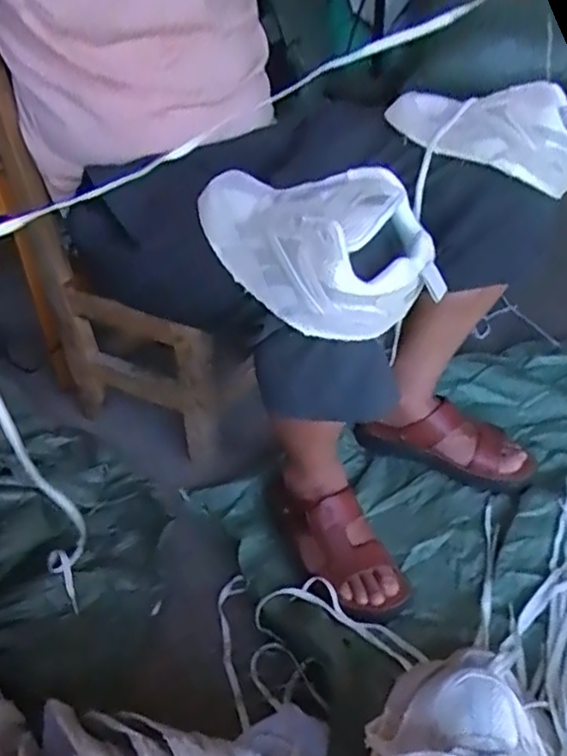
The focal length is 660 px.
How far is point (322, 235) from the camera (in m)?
0.57
